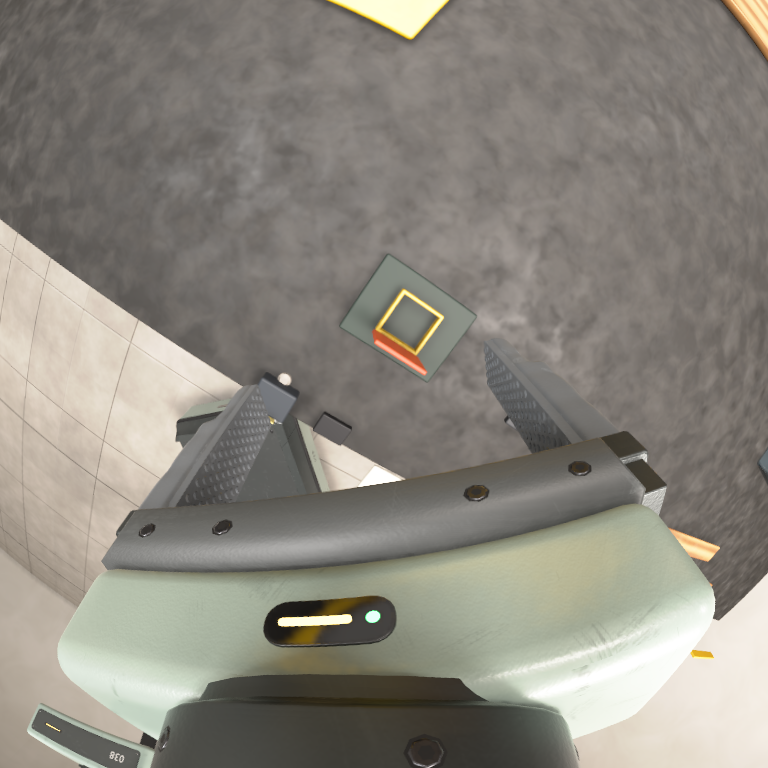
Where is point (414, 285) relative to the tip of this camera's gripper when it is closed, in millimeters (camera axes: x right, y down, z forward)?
(46, -130, 311)

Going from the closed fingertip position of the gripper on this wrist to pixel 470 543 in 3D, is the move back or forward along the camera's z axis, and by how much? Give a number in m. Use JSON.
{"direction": "back", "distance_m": 0.128}

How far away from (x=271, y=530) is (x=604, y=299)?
592mm

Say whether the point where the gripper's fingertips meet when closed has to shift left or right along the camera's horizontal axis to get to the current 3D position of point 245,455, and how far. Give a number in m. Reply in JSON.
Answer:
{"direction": "left", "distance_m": 0.053}

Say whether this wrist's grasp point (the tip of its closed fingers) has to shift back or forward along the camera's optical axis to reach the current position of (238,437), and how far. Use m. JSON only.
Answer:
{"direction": "back", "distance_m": 0.035}

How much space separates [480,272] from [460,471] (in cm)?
47.3

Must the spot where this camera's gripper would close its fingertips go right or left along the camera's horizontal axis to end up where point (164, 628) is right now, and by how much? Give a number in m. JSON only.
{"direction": "left", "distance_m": 0.029}

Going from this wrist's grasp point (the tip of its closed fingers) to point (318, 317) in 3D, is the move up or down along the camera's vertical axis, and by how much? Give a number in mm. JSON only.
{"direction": "up", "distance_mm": 92}

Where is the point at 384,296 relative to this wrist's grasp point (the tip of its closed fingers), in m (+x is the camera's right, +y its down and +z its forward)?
(0.006, -0.116, 0.316)

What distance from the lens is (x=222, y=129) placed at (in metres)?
0.414

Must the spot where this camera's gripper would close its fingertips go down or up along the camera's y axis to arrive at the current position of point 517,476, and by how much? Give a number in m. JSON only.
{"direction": "down", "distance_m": 0.017}

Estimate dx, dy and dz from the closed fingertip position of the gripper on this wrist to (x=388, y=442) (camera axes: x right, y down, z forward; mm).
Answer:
(12, 91, 411)

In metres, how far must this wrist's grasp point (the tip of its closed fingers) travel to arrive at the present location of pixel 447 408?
0.406

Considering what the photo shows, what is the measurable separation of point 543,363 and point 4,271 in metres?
2.323

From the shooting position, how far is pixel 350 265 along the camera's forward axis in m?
0.494

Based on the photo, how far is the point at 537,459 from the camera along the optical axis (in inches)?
2.82

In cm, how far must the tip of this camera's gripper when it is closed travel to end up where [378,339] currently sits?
25.8

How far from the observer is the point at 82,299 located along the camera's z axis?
1311 mm

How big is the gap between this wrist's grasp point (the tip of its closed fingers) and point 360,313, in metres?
0.338

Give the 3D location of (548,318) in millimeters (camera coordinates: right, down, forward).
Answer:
(240, -96, 525)
